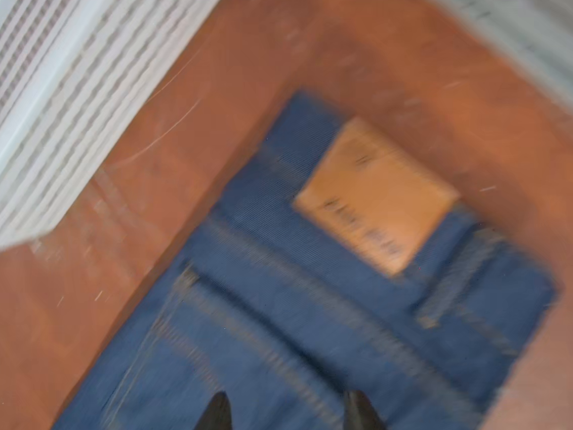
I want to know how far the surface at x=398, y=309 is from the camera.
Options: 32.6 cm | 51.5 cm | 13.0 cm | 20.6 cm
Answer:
20.6 cm
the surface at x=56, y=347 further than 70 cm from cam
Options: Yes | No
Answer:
No
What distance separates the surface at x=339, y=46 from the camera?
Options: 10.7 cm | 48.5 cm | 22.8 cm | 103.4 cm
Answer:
22.8 cm
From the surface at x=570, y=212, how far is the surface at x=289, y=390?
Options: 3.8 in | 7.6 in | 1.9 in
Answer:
7.6 in
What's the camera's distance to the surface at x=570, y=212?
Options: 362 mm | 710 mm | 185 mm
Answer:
185 mm
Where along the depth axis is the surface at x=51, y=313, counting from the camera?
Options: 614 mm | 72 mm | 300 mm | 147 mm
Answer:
300 mm
